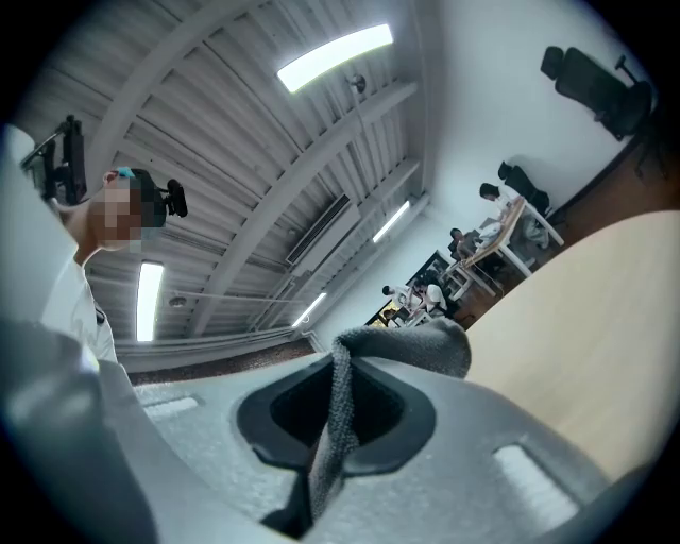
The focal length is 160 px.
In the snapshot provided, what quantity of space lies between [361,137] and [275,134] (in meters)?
1.353

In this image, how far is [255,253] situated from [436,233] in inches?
184.67

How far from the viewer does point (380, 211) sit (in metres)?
3.967

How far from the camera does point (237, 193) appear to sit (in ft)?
5.013

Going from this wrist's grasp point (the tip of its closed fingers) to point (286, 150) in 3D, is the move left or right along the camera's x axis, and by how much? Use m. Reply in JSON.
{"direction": "left", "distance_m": 0.636}

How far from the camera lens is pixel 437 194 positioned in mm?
3503

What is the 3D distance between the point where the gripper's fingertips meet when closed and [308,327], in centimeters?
497.8

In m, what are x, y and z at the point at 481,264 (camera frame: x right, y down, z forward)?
(2.357, -0.162, 2.210)

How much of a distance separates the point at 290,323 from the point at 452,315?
408.6 centimetres

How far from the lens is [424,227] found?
443.5cm

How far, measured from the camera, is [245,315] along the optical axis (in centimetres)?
309.4

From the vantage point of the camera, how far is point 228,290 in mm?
2385

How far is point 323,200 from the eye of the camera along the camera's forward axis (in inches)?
98.63

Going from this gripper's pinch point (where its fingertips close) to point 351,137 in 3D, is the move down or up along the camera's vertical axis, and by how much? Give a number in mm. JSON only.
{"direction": "up", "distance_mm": 1698}

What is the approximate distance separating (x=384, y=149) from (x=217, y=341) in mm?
4621

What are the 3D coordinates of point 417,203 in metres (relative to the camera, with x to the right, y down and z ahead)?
(2.062, -1.933, 3.989)

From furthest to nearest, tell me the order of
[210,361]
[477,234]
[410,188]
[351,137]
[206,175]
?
[410,188] > [210,361] > [477,234] > [351,137] > [206,175]

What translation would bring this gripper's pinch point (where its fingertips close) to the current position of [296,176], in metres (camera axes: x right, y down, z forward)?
(-0.521, -1.185, 1.573)

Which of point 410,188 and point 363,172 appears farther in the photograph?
point 410,188

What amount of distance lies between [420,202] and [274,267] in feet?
13.156

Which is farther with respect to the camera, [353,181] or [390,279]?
[390,279]

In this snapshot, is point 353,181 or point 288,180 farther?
point 353,181

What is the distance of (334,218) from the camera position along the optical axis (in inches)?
96.81

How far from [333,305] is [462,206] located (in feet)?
14.505

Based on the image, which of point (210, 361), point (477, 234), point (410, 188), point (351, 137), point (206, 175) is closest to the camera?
point (206, 175)

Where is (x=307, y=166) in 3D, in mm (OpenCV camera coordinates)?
(-400, -1247, 1644)

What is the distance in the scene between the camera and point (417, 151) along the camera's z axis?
106.04 inches
